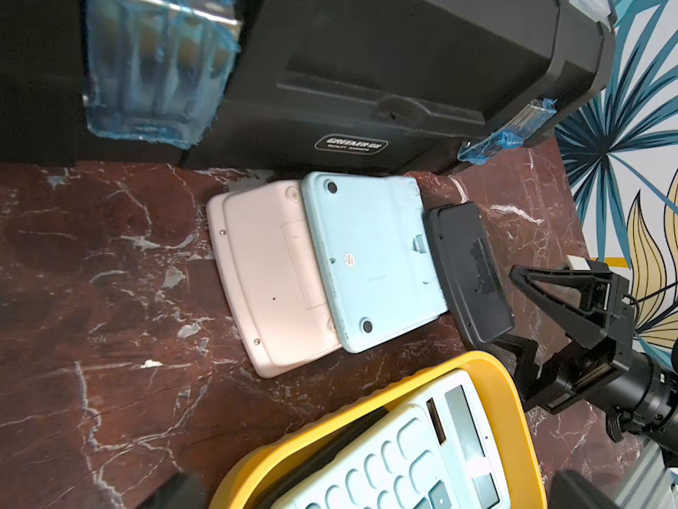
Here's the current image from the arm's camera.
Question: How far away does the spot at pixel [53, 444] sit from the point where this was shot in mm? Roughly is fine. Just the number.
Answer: 189

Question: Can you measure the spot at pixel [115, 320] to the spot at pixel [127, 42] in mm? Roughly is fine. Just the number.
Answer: 141

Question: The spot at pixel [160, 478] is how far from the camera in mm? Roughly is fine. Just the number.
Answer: 206

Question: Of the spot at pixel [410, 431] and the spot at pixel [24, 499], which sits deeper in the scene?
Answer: spot at pixel [410, 431]

